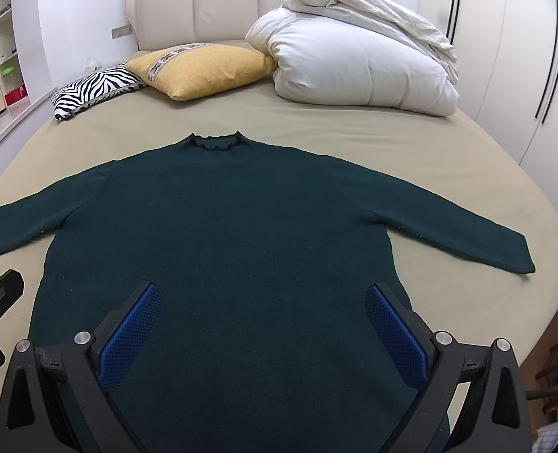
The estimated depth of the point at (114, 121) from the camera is 53.3 centimeters.
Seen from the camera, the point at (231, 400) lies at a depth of 18.6 centimeters.
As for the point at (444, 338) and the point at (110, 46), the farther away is the point at (110, 46).
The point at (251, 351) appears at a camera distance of 22.3 centimeters.
